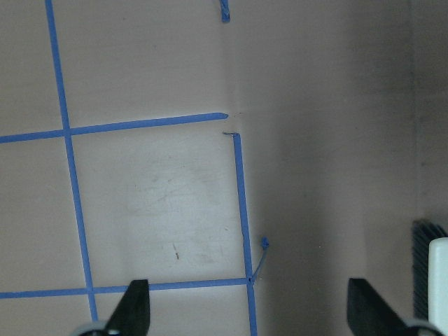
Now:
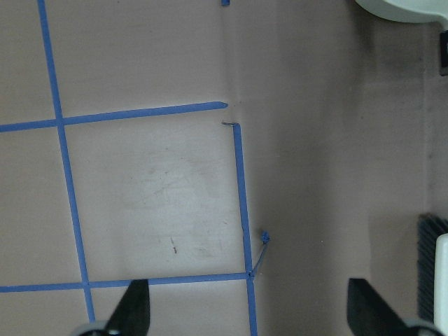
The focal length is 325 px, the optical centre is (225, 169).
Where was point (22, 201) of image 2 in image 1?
[29, 208]
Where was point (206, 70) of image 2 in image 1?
[208, 82]
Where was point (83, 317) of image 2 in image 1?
[87, 322]
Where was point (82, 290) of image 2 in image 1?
[86, 295]
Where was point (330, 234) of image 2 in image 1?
[328, 239]
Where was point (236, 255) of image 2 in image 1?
[236, 261]
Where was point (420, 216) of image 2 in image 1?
[414, 222]
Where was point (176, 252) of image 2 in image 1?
[178, 258]
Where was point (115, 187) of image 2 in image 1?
[119, 195]
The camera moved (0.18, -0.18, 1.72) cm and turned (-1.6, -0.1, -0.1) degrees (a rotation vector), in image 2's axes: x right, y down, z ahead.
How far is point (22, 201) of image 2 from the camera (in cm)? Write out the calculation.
In image 1: (29, 208)
Lens distortion: small
With the camera's turn undone = (29, 208) rotated by (1.6, 0.1, 0.1) degrees = (30, 198)
Parallax in x = 30 - 22 = 8 px, too small to triangulate
Depth ≈ 46.6 cm
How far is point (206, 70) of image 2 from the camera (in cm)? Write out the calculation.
In image 1: (208, 82)
Lens distortion: small
With the camera's turn undone = (208, 82) rotated by (1.6, 0.1, 0.1) degrees = (209, 72)
Parallax in x = 209 - 206 = 3 px, too small to triangulate
Depth ≈ 42.3 cm
